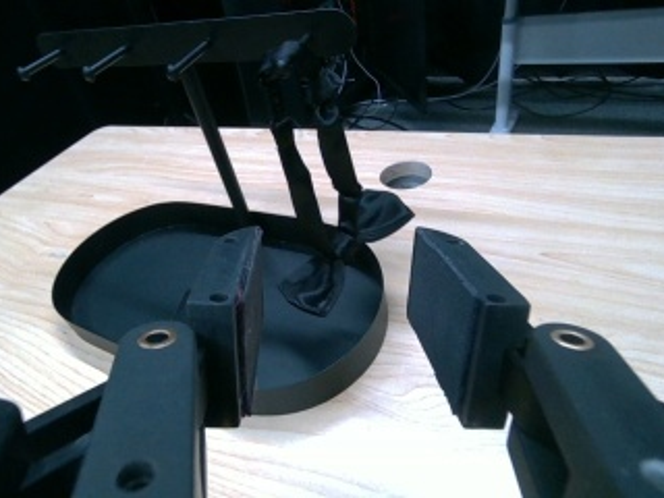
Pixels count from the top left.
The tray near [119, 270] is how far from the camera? 40.9 cm
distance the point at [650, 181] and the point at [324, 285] 28.0 cm
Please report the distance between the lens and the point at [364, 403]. 27.1 cm
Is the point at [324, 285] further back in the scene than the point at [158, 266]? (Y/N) N
